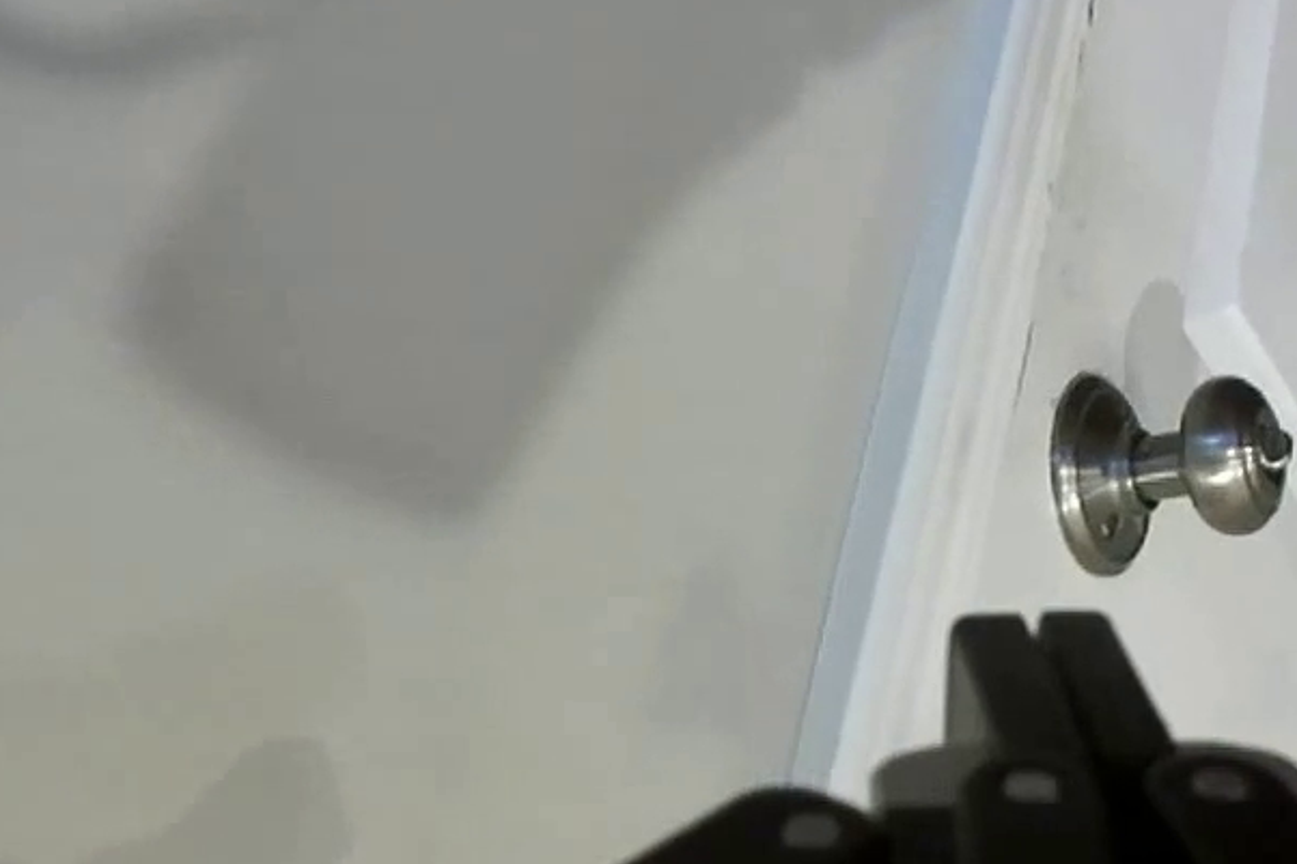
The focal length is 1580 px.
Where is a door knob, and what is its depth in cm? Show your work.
Pixel: (1233, 453)
Edges: (1050, 475), (1287, 475)
Size in pixels = 1287 − 1050 = 237 px
Actual size ≈ 7.8 cm
Depth = focal length × actual size ÷ size in pixels = 1580 × 7.8 ÷ 237 = 52.0 cm
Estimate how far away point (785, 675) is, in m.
0.39
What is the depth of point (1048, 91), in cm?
51.4
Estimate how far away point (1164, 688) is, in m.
0.58
